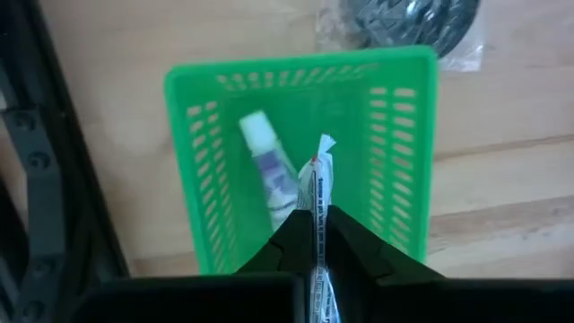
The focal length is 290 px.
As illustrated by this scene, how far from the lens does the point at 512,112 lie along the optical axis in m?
0.191

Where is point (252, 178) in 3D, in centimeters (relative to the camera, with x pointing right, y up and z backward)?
(-2.4, -0.9, -19.2)

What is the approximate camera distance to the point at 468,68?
181mm

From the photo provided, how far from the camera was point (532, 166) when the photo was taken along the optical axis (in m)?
0.202

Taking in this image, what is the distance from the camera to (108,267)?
0.179 metres

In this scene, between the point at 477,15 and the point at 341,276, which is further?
the point at 477,15

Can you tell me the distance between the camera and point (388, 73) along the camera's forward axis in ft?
0.495

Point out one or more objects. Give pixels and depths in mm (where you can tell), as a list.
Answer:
- thin white tube (316, 192)
- purple label (271, 170): 171 mm

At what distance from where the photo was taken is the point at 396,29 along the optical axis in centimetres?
16.7

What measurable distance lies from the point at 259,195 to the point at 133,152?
0.285ft

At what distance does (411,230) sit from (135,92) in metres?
0.182

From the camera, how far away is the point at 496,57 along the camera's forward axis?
180 millimetres

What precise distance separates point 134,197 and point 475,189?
0.784ft

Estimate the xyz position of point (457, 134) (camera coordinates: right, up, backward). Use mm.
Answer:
(113, 20, -193)

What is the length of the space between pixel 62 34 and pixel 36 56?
0.030m

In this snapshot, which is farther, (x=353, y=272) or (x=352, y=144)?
(x=352, y=144)

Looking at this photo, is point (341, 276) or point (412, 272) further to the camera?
point (341, 276)

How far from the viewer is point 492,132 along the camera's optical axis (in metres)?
0.194
